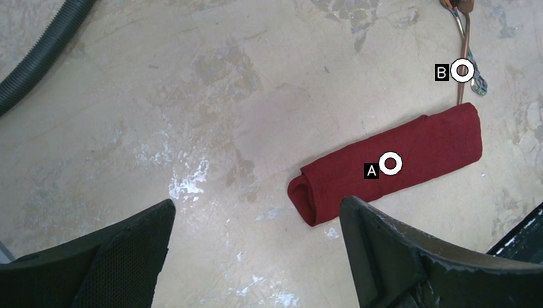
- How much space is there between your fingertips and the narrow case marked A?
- Approximately 279 mm.
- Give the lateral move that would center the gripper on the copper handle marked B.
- Right 295 mm.
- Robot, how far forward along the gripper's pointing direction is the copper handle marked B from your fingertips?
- Approximately 298 mm.
